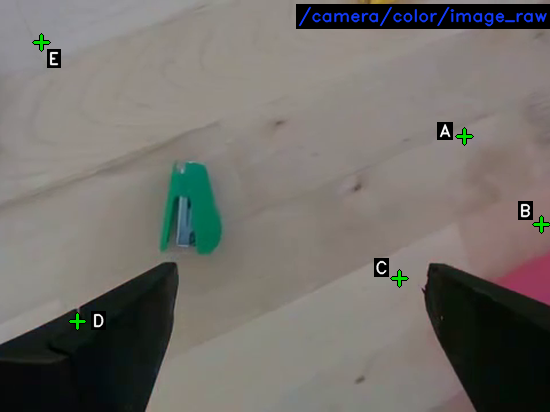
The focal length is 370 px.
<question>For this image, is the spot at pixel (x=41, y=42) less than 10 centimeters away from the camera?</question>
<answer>No</answer>
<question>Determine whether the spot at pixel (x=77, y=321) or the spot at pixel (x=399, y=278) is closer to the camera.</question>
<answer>The spot at pixel (x=77, y=321)</answer>
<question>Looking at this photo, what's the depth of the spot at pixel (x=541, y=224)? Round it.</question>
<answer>About 22 centimeters</answer>
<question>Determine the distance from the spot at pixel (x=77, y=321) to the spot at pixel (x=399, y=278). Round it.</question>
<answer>About 16 centimeters</answer>
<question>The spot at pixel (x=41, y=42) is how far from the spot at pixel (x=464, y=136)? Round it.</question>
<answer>About 21 centimeters</answer>
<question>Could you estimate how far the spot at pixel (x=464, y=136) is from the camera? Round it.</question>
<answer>About 20 centimeters</answer>
